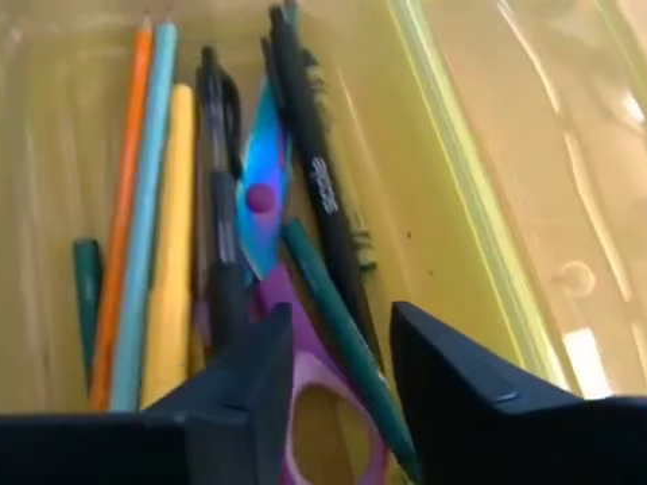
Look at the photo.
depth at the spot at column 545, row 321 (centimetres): 16
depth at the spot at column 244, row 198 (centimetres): 14
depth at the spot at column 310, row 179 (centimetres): 15
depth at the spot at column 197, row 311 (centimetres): 13
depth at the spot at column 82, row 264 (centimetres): 13
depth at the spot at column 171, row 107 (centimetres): 15
